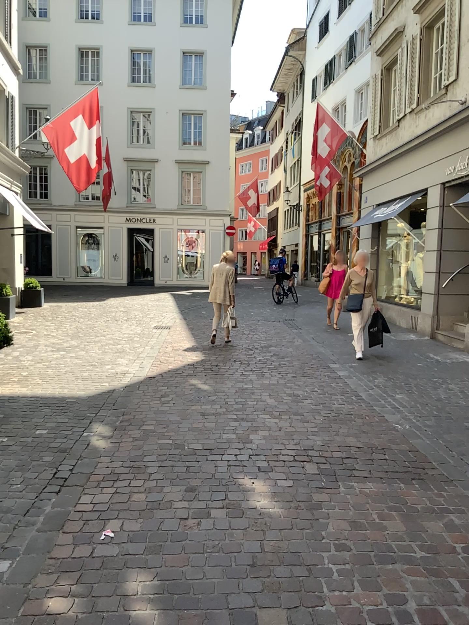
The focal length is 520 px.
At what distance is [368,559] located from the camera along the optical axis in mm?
2666

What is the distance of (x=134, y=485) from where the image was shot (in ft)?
11.3

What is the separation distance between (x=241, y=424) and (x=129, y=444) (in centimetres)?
102

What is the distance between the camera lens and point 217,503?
3.21 m

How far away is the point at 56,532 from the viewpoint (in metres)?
2.91

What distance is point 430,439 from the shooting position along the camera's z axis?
14.5 feet

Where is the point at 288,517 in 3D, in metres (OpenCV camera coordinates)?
(0.31, 1.22, 3.06)

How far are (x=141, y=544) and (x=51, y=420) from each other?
7.58ft

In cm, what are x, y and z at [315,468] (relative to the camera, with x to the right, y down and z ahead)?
(58, 114, 376)

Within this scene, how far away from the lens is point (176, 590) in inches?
94.1

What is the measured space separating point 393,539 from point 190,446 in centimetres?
177

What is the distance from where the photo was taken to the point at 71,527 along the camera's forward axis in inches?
116

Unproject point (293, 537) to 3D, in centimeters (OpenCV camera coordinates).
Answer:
(32, 124, 285)

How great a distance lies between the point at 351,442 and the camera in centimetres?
432

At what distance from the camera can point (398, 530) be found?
2.96 meters
